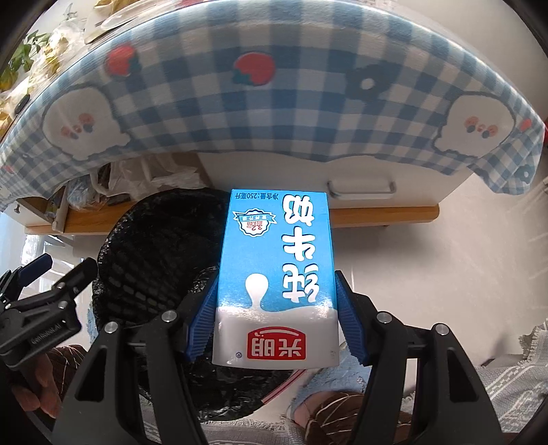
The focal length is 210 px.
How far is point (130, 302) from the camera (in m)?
0.24
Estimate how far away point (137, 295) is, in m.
0.27
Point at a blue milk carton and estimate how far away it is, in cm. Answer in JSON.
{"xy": [276, 302], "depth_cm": 10.2}
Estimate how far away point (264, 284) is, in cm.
10.6
